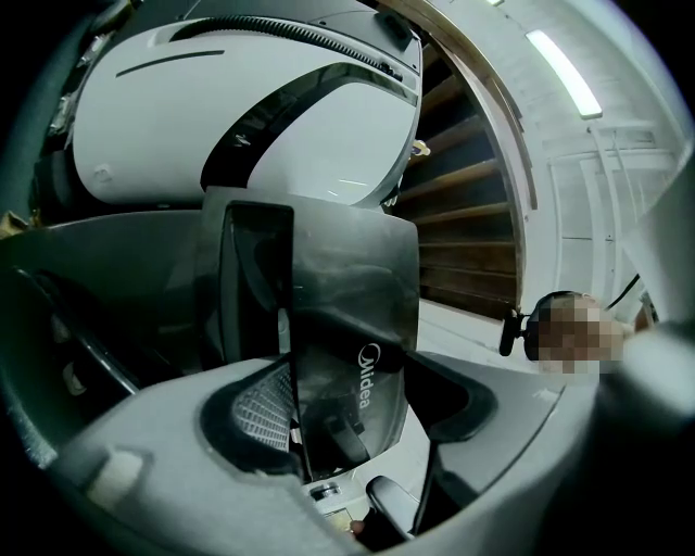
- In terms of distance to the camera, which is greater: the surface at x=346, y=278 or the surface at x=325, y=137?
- the surface at x=325, y=137
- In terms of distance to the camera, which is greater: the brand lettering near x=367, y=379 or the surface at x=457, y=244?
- the surface at x=457, y=244
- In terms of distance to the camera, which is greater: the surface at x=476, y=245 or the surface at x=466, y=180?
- the surface at x=476, y=245
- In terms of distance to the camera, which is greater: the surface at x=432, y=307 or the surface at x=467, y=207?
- the surface at x=432, y=307
